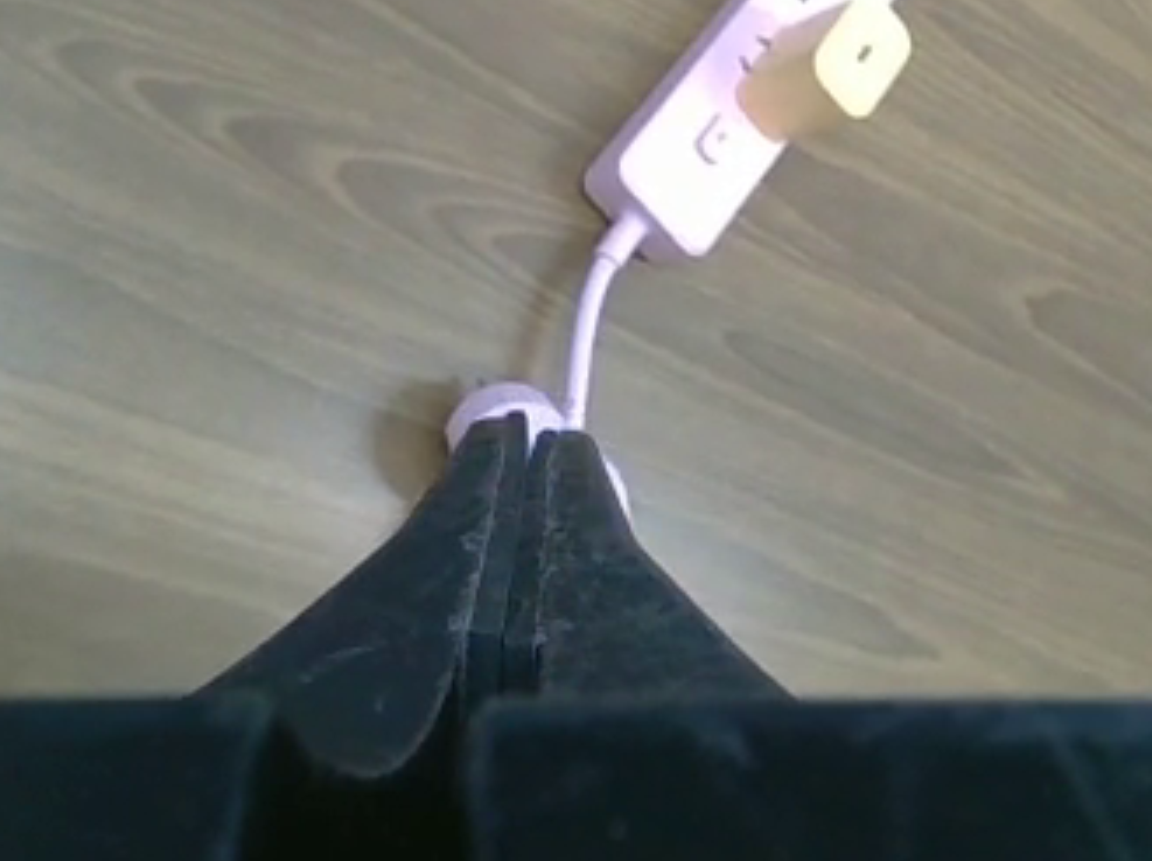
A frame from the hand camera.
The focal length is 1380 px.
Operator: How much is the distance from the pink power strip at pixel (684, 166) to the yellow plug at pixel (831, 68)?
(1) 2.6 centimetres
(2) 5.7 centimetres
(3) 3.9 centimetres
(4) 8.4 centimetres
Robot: 2
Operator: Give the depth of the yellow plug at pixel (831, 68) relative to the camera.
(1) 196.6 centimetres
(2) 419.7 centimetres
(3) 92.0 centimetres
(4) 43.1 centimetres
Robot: 4
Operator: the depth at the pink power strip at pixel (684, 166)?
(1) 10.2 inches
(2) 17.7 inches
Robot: 2
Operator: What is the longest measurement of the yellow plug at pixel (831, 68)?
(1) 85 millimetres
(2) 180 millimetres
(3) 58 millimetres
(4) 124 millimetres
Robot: 3
